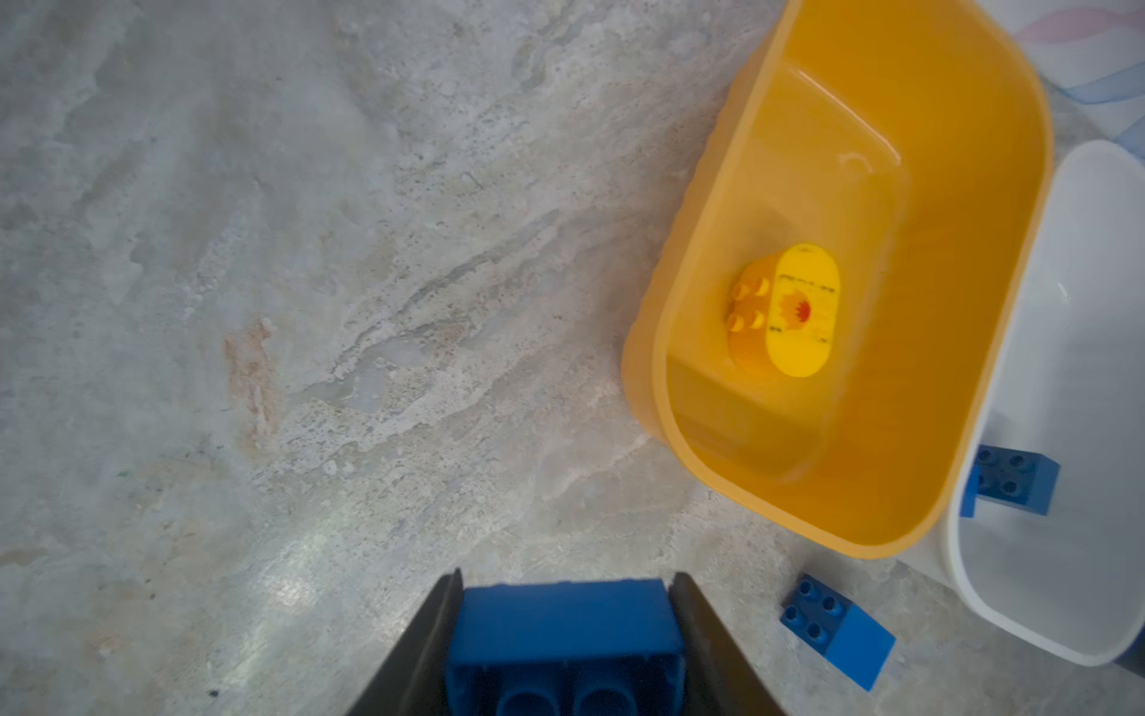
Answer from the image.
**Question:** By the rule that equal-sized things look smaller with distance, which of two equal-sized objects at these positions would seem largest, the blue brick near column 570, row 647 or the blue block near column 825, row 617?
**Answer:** The blue brick.

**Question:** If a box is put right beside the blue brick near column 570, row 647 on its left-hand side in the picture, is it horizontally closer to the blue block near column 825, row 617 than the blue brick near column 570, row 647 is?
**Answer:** No.

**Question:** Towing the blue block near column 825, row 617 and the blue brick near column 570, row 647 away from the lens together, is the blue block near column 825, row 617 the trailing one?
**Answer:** No.

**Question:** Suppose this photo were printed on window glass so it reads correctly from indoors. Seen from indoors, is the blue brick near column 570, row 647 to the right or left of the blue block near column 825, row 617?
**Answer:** Left.

